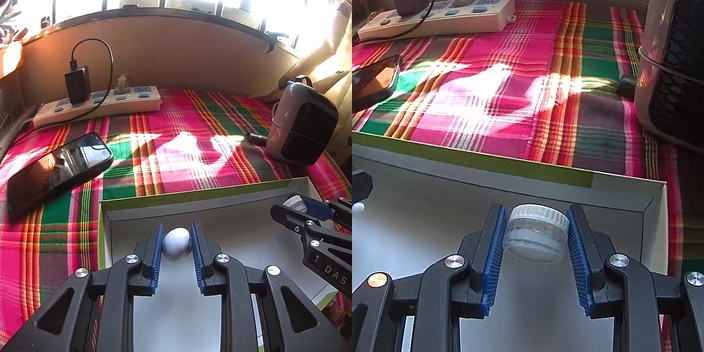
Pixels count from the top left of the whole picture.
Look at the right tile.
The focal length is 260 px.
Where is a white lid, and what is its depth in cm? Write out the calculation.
Pixel: (539, 214)
Edge pixels: (512, 210), (569, 222)
Span in the image = √((569 - 512)² + (222 - 210)²) = 58 px
Physical span ≈ 2.4 cm
Depth = focal length · physical span / span in the image = 260 · 2.4 / 58 = 10.8 cm
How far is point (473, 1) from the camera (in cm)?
31.4
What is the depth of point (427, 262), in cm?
13.1
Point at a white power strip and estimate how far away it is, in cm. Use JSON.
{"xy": [438, 18], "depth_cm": 29.3}
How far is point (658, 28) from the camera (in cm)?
12.3
